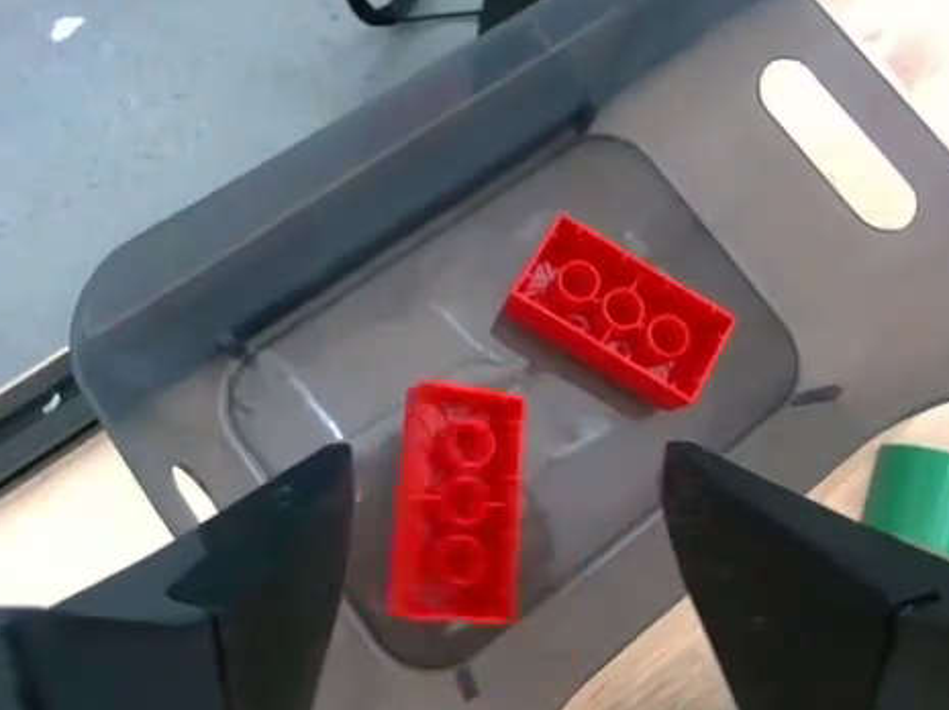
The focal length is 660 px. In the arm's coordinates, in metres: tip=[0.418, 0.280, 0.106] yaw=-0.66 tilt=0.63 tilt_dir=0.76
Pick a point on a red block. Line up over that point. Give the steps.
Red block: at (615, 313)
Where the gripper would land: (458, 510)
Gap right in the image: about 0.049 m
Gap up in the image: about 0.058 m
Image right, in the arm's axes = (cos(yaw), sin(yaw)) = (cos(-0.66), sin(-0.66)) = (0.790, -0.613)
Image up, in the arm's axes = (-sin(yaw), cos(yaw)) = (0.613, 0.790)
Move = gap right * image right + gap up * image up = 0.049 * (0.790, -0.613) + 0.058 * (0.613, 0.790) = (0.074, 0.016) m
Goal = tip + move = (0.418, 0.280) + (0.074, 0.016) = (0.492, 0.296) m
Distance to move = sqrt(0.074^2 + 0.016^2) = 0.076 m
Lined up already (within 0.02 m)? 0.076 >= 0.02, so no
